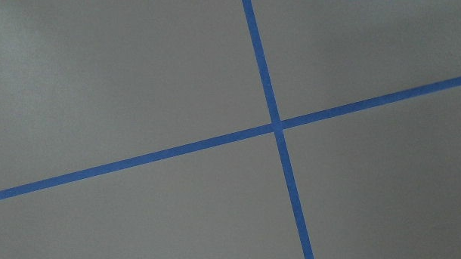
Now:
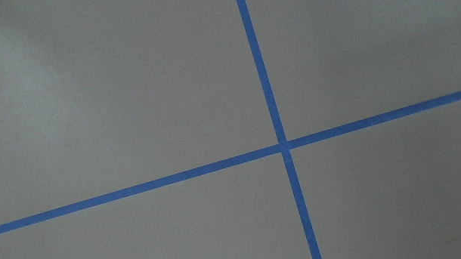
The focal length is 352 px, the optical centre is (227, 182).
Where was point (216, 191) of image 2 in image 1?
[206, 169]
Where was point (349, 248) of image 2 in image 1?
[338, 231]
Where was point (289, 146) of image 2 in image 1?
[283, 126]
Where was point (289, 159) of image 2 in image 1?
[281, 139]
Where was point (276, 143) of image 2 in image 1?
[270, 122]
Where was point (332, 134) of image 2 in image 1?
[327, 115]
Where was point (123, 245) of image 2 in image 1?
[107, 221]
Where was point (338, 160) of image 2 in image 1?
[332, 142]
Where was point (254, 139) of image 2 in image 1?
[247, 117]
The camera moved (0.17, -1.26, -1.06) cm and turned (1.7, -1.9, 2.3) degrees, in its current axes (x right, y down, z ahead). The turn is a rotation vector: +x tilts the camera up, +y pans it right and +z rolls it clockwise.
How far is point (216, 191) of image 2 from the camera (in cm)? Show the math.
Same point in image 1: (206, 169)
Lens distortion: small
With the camera's turn undone = (206, 169) rotated by (-1.7, 1.9, -2.3) degrees = (217, 180)
Shift in y = 180 - 191 = -11 px
Pixels from centre = 180 - 182 = -2 px
Depth = (focal length * move down - pixels from centre * move ahead) / shift = (352 * (-1.26) - (-2) * (-1.06)) / (-11) = (-443.52 - 2.12) / (-11) = -445.64 / (-11) = 40.5 cm
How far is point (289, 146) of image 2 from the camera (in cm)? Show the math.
Same point in image 1: (283, 126)
Lens distortion: small
With the camera's turn undone = (283, 126) rotated by (-1.7, 1.9, -2.3) degrees = (293, 134)
Shift in y = 134 - 146 = -12 px
Pixels from centre = 134 - 182 = -48 px
Depth = (focal length * move down - pixels from centre * move ahead) / shift = (352 * (-1.26) - (-48) * (-1.06)) / (-12) = (-443.52 - 50.88) / (-12) = -494.4 / (-12) = 41.2 cm
